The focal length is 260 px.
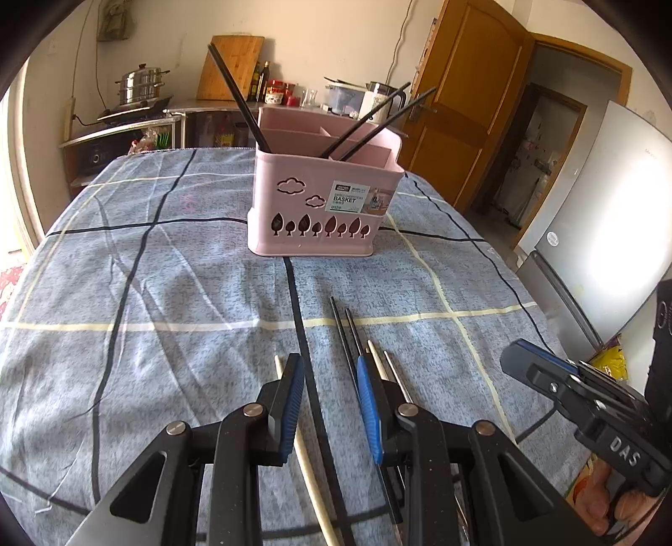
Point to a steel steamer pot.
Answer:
[140, 84]

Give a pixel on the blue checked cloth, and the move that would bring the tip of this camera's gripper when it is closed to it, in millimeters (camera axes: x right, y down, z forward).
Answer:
[176, 294], offset (-137, -35, 67)

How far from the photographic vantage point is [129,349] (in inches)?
5.97

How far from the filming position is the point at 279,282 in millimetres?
238

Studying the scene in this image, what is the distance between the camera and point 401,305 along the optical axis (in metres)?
0.26

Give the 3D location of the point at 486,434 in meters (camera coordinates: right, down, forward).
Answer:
(0.047, 0.043, 0.060)

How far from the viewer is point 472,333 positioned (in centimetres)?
25.2

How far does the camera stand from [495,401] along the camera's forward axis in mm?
198

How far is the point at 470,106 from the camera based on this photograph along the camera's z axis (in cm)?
110.4

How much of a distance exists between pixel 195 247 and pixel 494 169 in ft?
11.06

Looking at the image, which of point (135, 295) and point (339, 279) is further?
point (339, 279)

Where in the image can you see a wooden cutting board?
(235, 63)

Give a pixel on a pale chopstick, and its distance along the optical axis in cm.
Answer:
(308,475), 13.2 cm

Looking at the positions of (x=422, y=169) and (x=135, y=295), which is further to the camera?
(x=422, y=169)

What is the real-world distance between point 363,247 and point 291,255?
0.09m

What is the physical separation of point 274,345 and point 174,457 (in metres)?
0.14

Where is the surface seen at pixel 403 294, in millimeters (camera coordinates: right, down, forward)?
(75, 1, 268)

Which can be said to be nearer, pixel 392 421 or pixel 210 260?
pixel 392 421

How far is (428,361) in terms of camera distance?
217 mm

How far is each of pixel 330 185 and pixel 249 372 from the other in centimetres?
17.6

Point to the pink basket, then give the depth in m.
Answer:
[323,206], 0.243 m

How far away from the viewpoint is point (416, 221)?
400 millimetres
